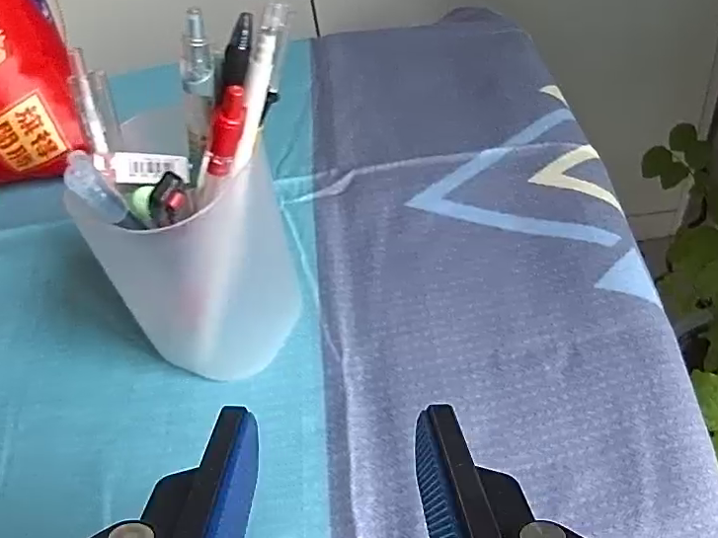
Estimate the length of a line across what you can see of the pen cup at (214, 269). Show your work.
Physical span ≈ 7.0 cm
Edges: (118, 292), (291, 252)
Apparent span = sqrt((291 - 118)^2 + (292 - 252)^2) = 178 px
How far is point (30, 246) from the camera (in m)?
0.34
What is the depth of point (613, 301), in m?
0.25
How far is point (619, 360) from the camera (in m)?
0.23
